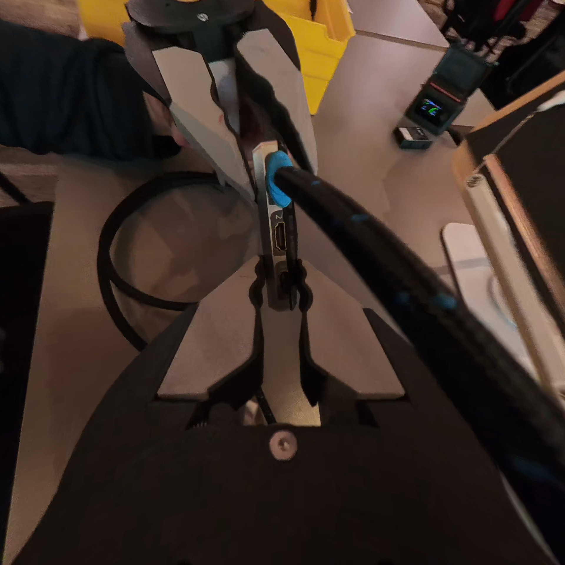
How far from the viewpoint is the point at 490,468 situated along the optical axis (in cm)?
5.0

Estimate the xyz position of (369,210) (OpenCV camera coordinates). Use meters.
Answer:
(0.116, -0.095, 0.316)

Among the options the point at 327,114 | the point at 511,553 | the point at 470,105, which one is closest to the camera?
the point at 511,553

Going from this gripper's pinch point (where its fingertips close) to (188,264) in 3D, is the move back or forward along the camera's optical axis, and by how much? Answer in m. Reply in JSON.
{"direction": "forward", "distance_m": 0.080}

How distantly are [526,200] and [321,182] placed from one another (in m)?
0.25

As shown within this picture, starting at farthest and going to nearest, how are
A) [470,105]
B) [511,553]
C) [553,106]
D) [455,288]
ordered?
[470,105] → [455,288] → [553,106] → [511,553]

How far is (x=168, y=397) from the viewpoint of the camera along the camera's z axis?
0.06 meters

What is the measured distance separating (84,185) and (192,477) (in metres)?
0.30

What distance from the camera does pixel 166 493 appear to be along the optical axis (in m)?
0.04

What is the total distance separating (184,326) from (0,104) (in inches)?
12.22

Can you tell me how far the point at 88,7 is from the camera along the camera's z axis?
0.24 meters

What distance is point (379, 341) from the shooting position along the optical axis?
0.261 feet

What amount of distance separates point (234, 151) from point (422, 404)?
0.12 m

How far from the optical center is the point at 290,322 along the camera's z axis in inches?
9.20

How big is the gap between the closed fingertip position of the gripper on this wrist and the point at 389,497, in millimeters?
124

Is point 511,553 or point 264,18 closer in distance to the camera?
point 511,553

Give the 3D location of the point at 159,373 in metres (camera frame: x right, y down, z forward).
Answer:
(-0.035, 0.026, 0.068)

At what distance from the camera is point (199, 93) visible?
0.12m

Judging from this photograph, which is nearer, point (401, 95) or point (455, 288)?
point (455, 288)

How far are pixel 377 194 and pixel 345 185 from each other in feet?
0.15

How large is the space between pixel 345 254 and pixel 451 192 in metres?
0.42

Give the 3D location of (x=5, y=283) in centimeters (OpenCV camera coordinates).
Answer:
(-36.7, 0.2, 31.4)

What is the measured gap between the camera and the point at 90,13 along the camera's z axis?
0.803 feet

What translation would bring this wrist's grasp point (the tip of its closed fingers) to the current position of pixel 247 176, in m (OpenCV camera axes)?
(-0.017, -0.038, -0.037)

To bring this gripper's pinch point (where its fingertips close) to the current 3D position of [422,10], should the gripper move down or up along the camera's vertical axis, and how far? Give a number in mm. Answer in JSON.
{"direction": "up", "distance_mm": 710}

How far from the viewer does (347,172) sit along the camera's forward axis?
335 mm

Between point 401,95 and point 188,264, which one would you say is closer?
point 188,264
